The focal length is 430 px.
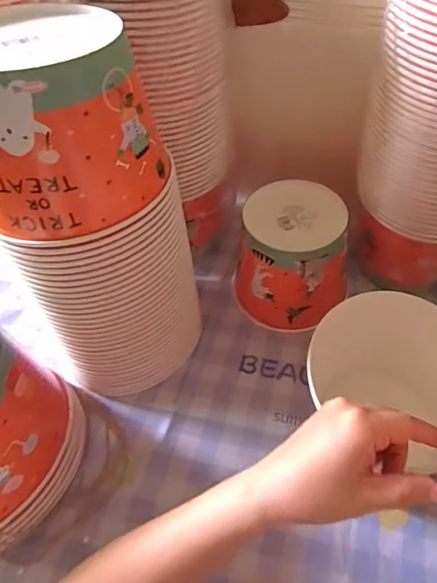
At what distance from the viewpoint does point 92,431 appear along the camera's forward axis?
53.9 cm

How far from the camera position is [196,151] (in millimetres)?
502

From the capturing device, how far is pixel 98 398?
55.7 centimetres

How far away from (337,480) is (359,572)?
19.9cm

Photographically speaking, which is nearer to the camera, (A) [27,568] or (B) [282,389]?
(A) [27,568]

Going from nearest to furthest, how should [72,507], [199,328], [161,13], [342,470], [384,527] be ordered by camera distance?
[342,470] → [161,13] → [384,527] → [72,507] → [199,328]

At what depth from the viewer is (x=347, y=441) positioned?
11.50 inches

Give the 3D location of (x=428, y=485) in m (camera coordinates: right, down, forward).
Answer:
(0.137, 0.119, 0.289)

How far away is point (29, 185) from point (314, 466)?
0.888 feet

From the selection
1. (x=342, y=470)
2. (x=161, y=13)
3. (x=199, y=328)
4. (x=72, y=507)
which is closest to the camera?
(x=342, y=470)

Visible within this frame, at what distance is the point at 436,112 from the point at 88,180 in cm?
31.0

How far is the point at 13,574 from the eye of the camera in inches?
18.98

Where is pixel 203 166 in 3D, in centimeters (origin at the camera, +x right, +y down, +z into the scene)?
(-1.7, -15.9, 52.4)

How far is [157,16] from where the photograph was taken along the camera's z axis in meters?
0.36

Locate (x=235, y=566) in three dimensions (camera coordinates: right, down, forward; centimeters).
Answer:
(2.5, 23.1, 45.6)

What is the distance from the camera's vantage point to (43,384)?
463 mm

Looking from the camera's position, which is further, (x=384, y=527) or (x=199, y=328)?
(x=199, y=328)

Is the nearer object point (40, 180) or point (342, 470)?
point (342, 470)

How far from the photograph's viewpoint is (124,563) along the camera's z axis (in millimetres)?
348

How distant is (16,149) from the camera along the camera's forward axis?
31.1 cm

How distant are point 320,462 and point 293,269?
0.25 meters

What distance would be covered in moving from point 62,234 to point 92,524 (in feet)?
0.94

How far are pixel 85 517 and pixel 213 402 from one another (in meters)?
0.15
